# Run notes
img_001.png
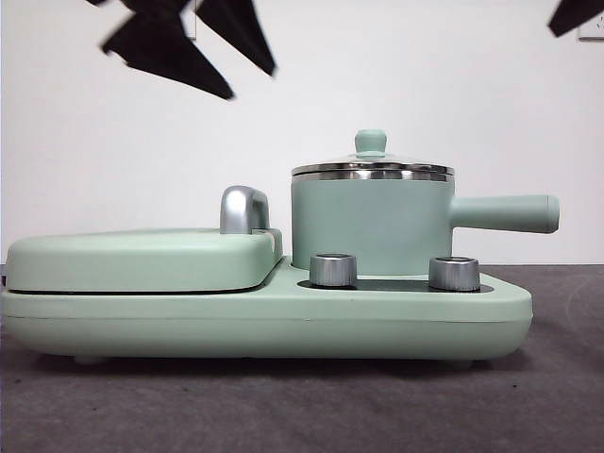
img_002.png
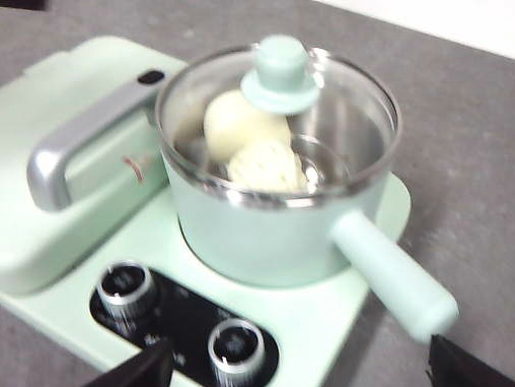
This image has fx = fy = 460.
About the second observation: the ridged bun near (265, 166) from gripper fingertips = 193 mm.
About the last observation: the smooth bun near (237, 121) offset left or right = Left: 45 mm.
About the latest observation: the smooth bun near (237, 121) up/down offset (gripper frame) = Up: 35 mm.
